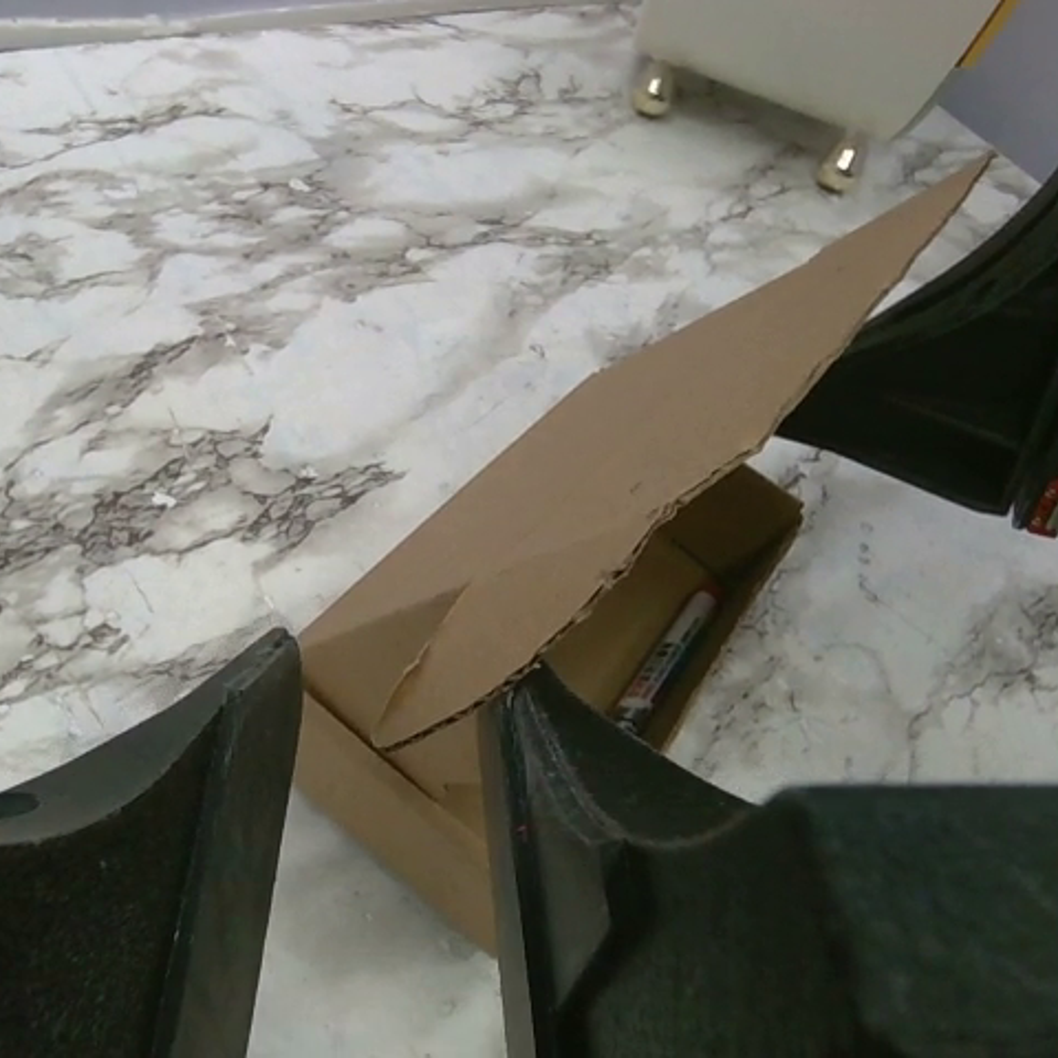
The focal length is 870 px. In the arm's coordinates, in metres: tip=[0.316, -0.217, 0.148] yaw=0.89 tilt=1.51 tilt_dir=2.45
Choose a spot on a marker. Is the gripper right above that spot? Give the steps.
Marker: pixel (664, 662)
Spot straight below the gripper: (318, 868)
Error right in the picture ≈ 0.118 m
Error up in the picture ≈ 0.075 m
Picture right, in the arm's axes = (cos(yaw), sin(yaw)) = (cos(0.89), sin(0.89)) = (0.629, 0.777)
Picture up, in the arm's axes = (-sin(yaw), cos(yaw)) = (-0.777, 0.629)
Move = error right × picture right + error up × picture up = 0.118 × (0.629, 0.777) + 0.075 × (-0.777, 0.629) = (0.016, 0.139) m
New position = tip + move = (0.316, -0.217) + (0.016, 0.139) = (0.332, -0.078) m
Length of the move = √(0.016² + 0.139²) = 0.140 m
Lined up (within 0.02 m)? 0.140 ≥ 0.02, so no
